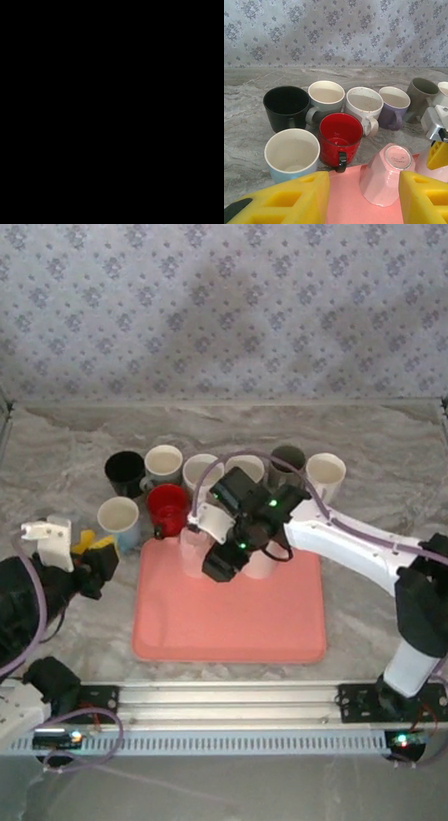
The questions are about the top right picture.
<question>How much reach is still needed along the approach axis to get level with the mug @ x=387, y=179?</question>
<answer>About 145 mm along the axis.</answer>
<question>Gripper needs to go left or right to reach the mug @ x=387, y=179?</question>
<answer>From what I can see, right.</answer>
